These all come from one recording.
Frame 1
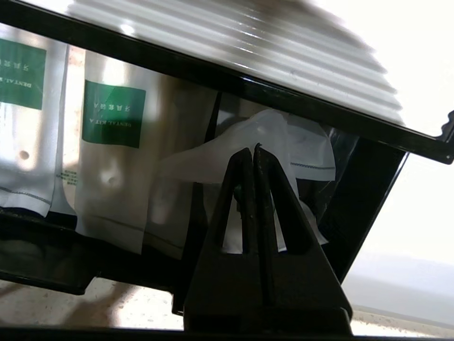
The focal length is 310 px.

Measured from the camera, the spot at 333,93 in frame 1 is 4.3 inches away.
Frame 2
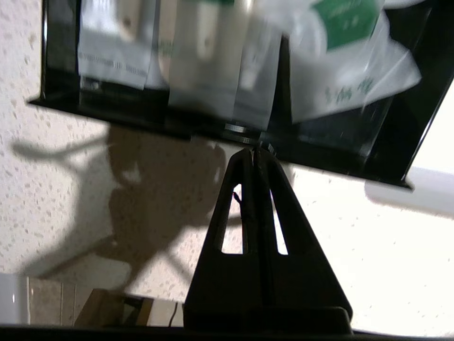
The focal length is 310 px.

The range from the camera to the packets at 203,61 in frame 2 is 6.9 inches.
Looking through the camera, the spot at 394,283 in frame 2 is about 10.6 inches away.
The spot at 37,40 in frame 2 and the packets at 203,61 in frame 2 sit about 4.4 inches from each other.
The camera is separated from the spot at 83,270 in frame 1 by 6.1 inches.
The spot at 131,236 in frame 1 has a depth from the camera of 6.5 inches.
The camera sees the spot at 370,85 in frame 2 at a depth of 6.6 inches.
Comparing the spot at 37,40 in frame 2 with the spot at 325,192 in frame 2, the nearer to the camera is the spot at 37,40 in frame 2.
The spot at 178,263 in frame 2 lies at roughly 10.3 inches from the camera.
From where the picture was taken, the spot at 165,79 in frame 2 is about 7.3 inches away.
